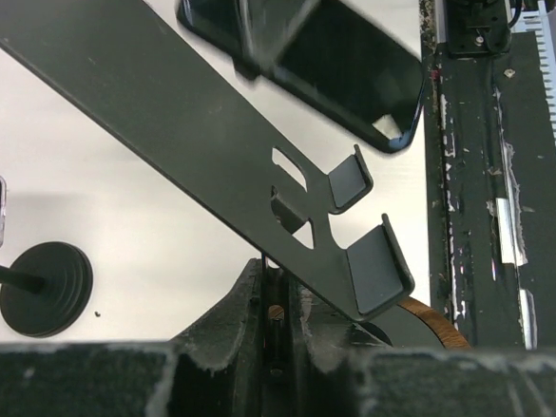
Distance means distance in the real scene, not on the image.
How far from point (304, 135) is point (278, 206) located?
40.6 cm

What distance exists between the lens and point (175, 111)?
8.2cm

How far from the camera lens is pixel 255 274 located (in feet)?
0.409

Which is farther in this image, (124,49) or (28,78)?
(28,78)

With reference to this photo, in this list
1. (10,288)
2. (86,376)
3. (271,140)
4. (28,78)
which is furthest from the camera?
(28,78)

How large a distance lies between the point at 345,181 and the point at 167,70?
0.067 meters

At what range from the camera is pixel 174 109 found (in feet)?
0.270

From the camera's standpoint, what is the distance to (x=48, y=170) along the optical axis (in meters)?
0.550

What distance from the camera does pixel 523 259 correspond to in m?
0.394

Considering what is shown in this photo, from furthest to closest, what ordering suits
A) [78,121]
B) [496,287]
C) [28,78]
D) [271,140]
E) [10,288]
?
[28,78] → [78,121] → [10,288] → [496,287] → [271,140]

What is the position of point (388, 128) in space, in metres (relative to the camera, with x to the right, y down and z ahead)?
(0.061, -0.044, 0.228)

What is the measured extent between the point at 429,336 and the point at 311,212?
0.074m

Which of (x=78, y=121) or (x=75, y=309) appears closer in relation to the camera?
(x=75, y=309)

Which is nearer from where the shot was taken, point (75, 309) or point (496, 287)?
point (496, 287)

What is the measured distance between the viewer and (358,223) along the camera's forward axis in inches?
17.48

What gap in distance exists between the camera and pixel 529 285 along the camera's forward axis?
386 mm

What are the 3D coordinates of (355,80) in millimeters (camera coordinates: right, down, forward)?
(42, -69, 223)

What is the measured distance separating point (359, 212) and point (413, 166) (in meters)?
0.081

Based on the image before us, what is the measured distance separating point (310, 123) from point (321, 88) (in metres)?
0.287

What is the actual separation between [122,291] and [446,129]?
1.351ft

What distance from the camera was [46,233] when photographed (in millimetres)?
515

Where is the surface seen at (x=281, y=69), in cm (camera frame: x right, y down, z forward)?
(0.2, -7.1, 21.1)

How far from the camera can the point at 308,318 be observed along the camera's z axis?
0.091 meters
